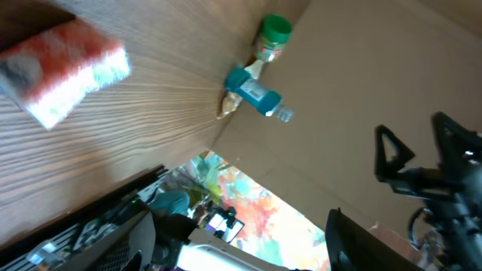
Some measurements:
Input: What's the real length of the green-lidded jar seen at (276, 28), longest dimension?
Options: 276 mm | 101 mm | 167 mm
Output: 101 mm
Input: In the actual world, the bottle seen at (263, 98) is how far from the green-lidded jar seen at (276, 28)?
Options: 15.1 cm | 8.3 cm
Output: 15.1 cm
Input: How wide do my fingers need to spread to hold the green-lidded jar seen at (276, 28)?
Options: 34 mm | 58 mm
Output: 58 mm
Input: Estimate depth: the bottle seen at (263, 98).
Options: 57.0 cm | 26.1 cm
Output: 57.0 cm
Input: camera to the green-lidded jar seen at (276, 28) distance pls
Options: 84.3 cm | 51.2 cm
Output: 51.2 cm
